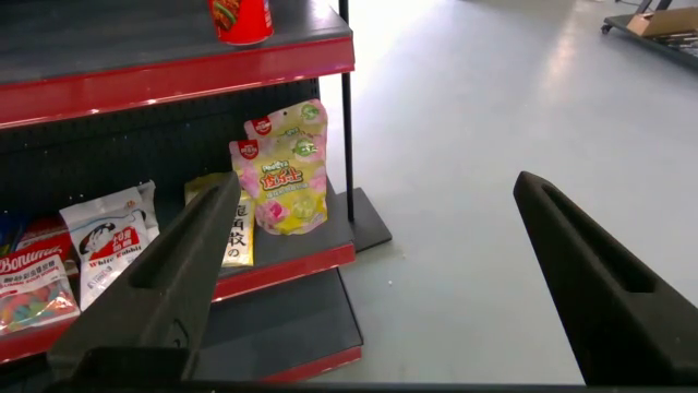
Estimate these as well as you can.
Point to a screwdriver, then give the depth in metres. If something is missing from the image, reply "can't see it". can't see it
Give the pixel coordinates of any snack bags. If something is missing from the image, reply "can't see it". 278,163
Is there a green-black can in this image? No
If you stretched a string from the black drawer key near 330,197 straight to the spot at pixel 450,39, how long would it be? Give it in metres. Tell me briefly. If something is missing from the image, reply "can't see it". can't see it
